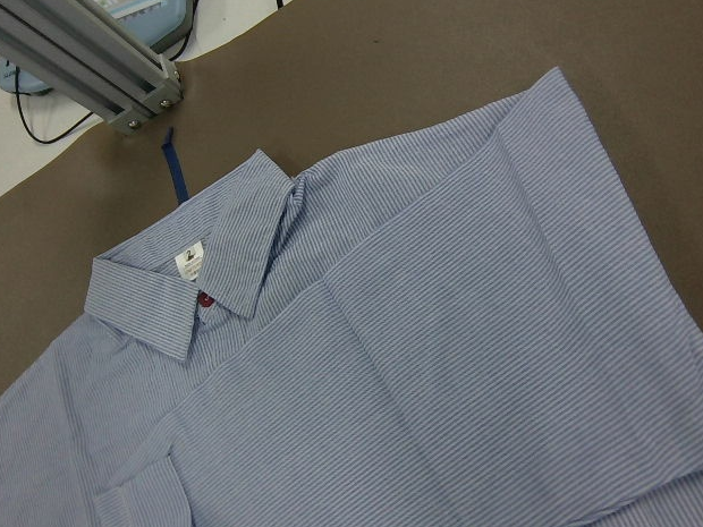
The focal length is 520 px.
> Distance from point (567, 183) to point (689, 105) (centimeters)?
Best guess: 8.1 centimetres.
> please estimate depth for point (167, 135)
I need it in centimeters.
About 42.7 centimetres from the camera.
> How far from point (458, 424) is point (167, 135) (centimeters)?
Around 31.7 centimetres, point to point.
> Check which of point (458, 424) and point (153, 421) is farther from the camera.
The more distant is point (153, 421).
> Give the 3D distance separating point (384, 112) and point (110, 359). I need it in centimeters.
Roughly 27.4 centimetres.
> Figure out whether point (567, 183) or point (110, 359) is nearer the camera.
Closer: point (567, 183)
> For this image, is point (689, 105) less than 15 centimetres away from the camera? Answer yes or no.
no
